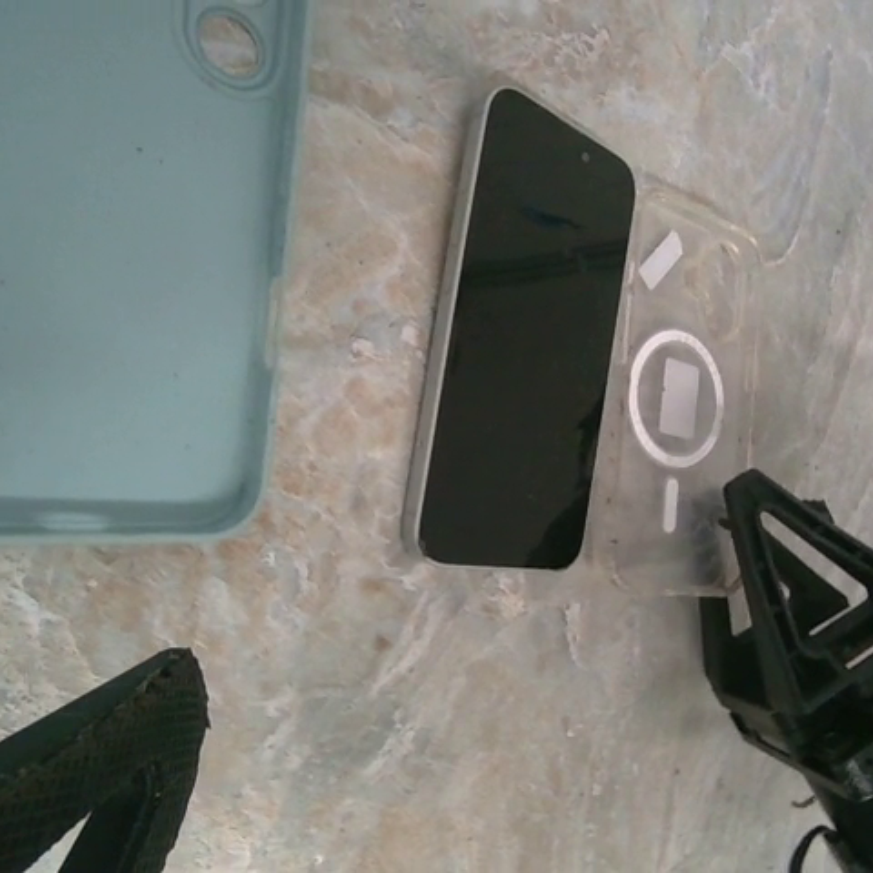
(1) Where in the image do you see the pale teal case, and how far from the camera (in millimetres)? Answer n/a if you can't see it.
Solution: 111,273, 151 millimeters
